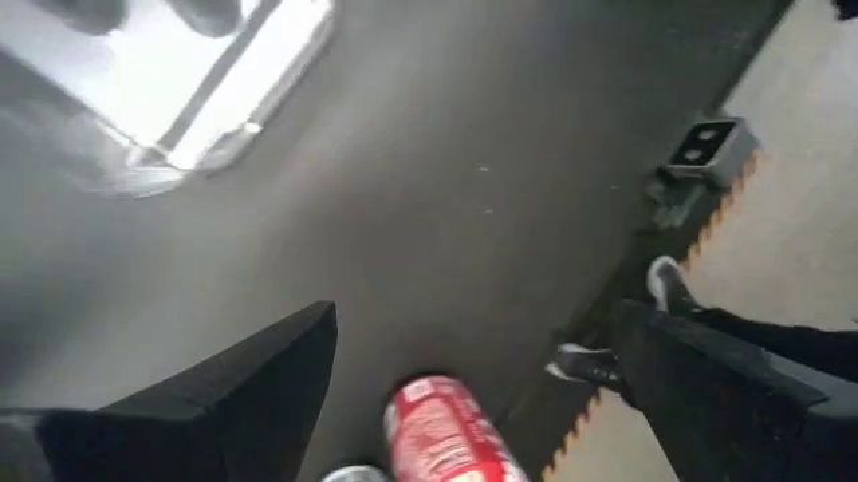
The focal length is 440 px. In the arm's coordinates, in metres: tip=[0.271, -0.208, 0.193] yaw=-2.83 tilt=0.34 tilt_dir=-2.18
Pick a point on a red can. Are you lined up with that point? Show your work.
Red can: at (443, 431)
Where the gripper would land: (370, 234)
Offset right in the image ≈ 0.026 m
Offset up in the image ≈ -0.104 m
Image right, in the arm's axes = (cos(yaw), sin(yaw)) = (cos(-2.83), sin(-2.83)) = (-0.952, -0.307)
Image up, in the arm's axes = (-sin(yaw), cos(yaw)) = (0.307, -0.952)
Move = offset right * image right + offset up * image up = 0.026 * (-0.952, -0.307) + (-0.104) * (0.307, -0.952) = (-0.057, 0.091) m
Target = tip + move = (0.271, -0.208) + (-0.057, 0.091) = (0.214, -0.117) m
Length of the move = sqrt((-0.057)^2 + 0.091^2) = 0.107 m
Lined up (within 0.02 m)? 0.107 >= 0.02, so no
